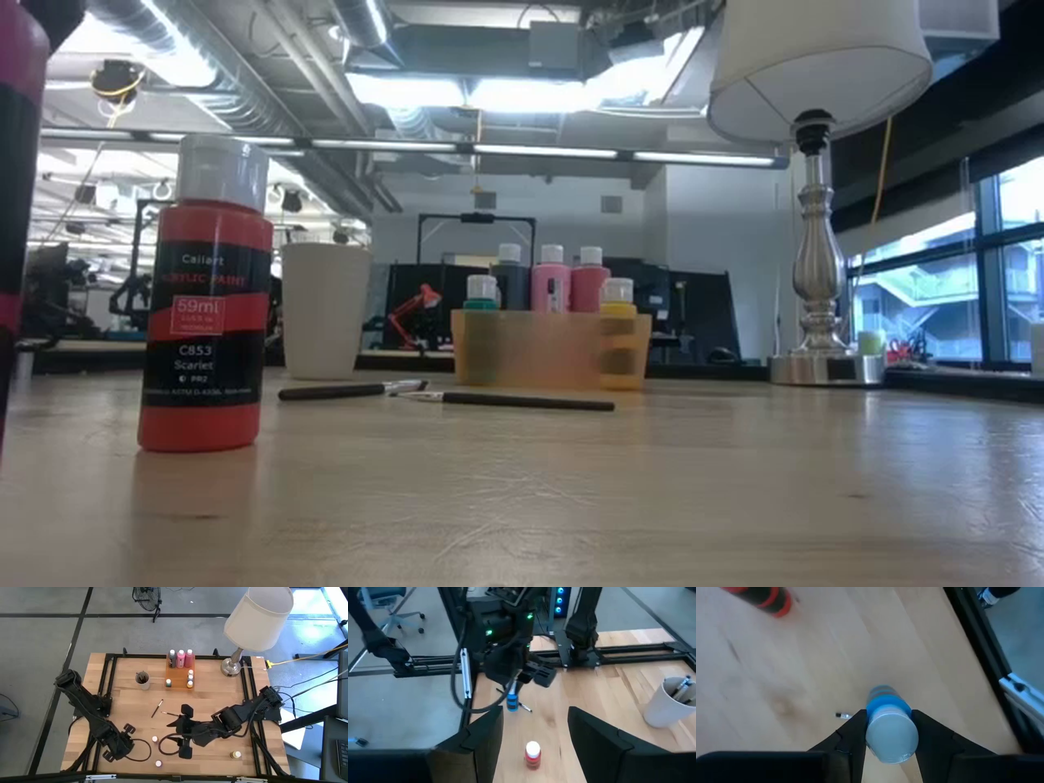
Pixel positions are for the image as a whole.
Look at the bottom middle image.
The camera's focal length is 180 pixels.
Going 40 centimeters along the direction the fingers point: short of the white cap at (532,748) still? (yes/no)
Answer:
No.
